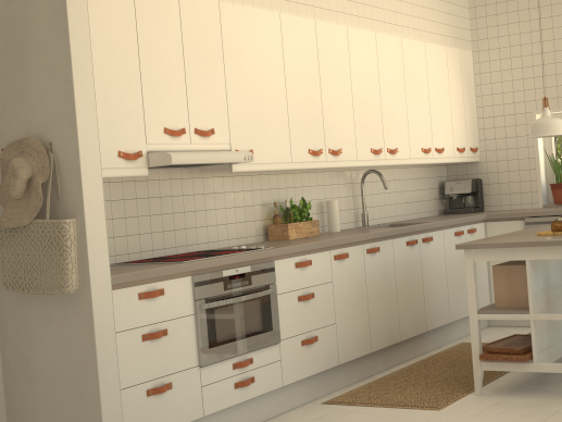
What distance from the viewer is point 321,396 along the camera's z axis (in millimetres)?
5722

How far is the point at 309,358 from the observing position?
5.54 meters

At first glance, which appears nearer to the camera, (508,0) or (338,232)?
(338,232)

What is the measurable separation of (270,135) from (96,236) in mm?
1825

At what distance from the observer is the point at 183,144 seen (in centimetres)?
508

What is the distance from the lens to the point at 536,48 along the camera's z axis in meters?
8.00

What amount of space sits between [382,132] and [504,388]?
2174 millimetres

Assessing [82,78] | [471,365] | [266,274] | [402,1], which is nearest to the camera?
[82,78]

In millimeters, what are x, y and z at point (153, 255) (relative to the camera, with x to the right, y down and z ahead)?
(-696, 242, 5336)

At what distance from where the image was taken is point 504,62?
8.16m

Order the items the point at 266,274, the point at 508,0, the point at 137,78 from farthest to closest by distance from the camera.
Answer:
the point at 508,0, the point at 266,274, the point at 137,78

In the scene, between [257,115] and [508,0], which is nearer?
[257,115]

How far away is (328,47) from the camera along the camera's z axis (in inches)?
250

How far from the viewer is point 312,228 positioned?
20.8ft

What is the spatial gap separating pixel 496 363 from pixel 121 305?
2.21 metres

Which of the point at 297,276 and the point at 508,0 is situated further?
the point at 508,0

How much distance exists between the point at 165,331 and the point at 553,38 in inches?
189

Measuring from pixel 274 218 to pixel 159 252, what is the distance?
3.32ft

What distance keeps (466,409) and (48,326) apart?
224 centimetres

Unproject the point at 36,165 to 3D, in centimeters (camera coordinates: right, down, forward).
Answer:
(-104, -19, 419)

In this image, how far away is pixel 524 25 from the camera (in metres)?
8.04

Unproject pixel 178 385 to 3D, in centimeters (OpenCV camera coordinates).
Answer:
(-48, 83, 461)

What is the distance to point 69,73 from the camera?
4.11 meters
